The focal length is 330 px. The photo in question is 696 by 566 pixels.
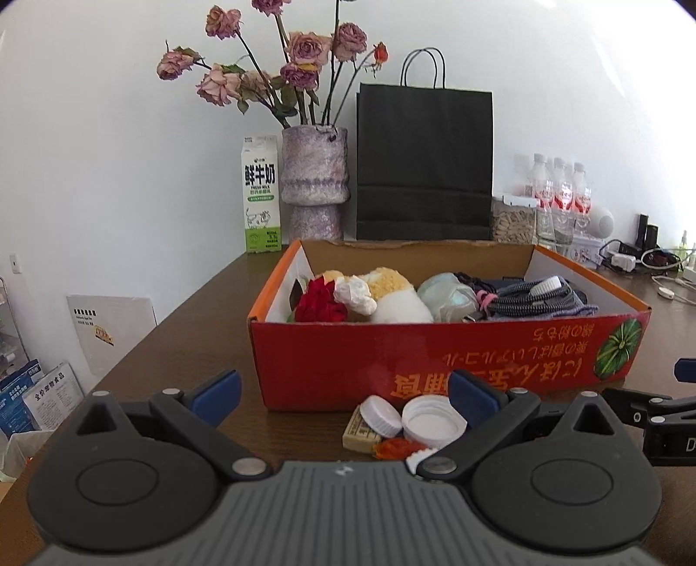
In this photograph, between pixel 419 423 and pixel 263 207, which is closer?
pixel 419 423

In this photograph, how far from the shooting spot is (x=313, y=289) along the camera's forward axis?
0.25 m

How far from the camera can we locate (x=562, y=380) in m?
0.20

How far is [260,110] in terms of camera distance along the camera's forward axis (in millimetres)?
616

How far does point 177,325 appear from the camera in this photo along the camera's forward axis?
0.33 meters

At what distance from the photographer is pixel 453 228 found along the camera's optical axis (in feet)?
1.89

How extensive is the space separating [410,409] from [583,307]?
5.72 inches

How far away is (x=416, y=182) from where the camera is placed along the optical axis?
557mm

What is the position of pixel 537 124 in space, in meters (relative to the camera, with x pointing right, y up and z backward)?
(0.444, 0.385, -0.581)

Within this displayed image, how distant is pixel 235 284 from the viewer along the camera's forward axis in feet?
1.52

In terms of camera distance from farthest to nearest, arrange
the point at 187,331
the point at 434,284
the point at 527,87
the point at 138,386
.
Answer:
the point at 527,87 → the point at 187,331 → the point at 434,284 → the point at 138,386

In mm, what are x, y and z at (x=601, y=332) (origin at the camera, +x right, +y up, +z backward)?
(194, -31, -188)

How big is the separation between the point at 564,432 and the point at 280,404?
0.591 ft

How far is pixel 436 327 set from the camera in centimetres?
18.2

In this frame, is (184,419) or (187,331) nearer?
(184,419)

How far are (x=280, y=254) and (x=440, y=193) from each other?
0.32 m

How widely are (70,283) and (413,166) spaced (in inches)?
43.15

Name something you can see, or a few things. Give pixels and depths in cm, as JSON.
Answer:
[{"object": "vase", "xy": [316, 174], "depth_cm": 54.8}, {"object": "smaller white cap", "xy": [381, 416], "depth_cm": 17.9}, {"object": "red box", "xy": [435, 348], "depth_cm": 18.9}, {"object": "orange wrapper", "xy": [394, 449], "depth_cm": 16.3}, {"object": "wide ribbed cap", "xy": [433, 420], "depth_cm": 18.3}, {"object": "black bag", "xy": [424, 161], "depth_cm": 54.4}]
